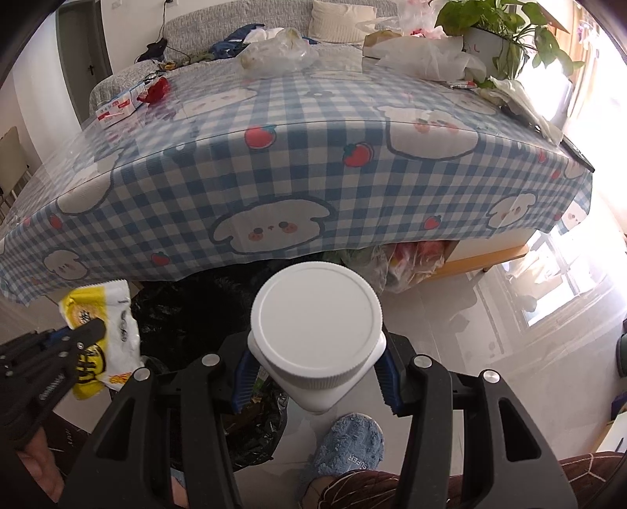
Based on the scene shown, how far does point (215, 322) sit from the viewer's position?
38.8 cm

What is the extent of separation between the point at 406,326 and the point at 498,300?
0.341 metres

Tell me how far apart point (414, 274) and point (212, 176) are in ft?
1.131

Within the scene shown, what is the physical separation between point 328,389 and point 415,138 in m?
0.193

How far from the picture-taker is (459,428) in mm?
391

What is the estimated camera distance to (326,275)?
0.238 feet

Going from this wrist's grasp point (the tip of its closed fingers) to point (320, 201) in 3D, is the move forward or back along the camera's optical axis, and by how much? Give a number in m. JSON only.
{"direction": "forward", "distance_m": 0.091}

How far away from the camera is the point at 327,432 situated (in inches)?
15.36

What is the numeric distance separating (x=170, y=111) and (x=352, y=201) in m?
0.253

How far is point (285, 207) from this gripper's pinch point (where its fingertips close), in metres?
0.125

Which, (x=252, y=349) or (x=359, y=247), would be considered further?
(x=359, y=247)

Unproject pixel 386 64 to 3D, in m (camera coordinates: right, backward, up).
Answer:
(0.125, -0.332, 0.355)

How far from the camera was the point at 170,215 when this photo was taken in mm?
195

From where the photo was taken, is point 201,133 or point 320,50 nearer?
point 201,133

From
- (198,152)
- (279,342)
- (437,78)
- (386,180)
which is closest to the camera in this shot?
(279,342)

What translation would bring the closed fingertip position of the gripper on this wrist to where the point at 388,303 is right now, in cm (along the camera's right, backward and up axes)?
(17.0, -44.3, -8.4)

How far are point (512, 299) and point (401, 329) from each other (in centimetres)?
42.0

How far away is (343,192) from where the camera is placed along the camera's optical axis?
0.214m

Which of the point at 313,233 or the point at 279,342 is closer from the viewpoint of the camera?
the point at 279,342

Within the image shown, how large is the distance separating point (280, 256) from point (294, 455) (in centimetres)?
40.8

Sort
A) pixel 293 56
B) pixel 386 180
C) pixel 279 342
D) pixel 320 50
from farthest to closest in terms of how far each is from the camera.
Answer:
pixel 320 50 > pixel 293 56 > pixel 386 180 > pixel 279 342

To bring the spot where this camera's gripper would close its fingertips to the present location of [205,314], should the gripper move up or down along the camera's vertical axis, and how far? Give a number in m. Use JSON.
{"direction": "down", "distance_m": 0.065}

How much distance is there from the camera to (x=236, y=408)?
60mm

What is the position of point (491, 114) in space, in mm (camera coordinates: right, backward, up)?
(240, -229, 195)

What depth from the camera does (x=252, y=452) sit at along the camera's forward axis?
0.181m

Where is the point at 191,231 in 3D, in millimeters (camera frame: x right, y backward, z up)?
(-128, -217, 24)

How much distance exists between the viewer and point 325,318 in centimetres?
6.3
